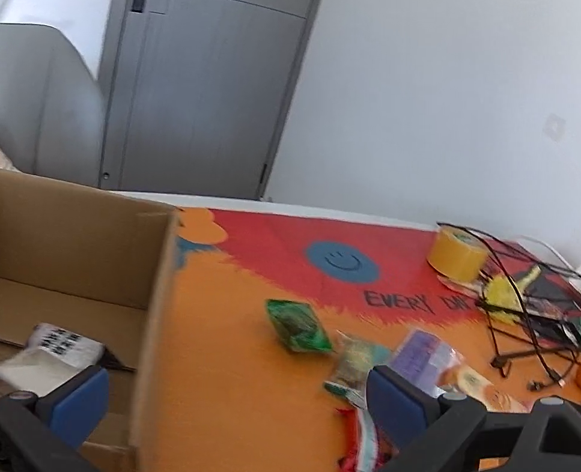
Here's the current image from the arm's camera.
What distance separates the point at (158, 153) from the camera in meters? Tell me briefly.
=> It's about 1.92 metres away.
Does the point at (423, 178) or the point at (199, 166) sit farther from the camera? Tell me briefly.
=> The point at (199, 166) is the more distant one.
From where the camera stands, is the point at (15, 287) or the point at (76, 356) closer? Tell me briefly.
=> the point at (76, 356)
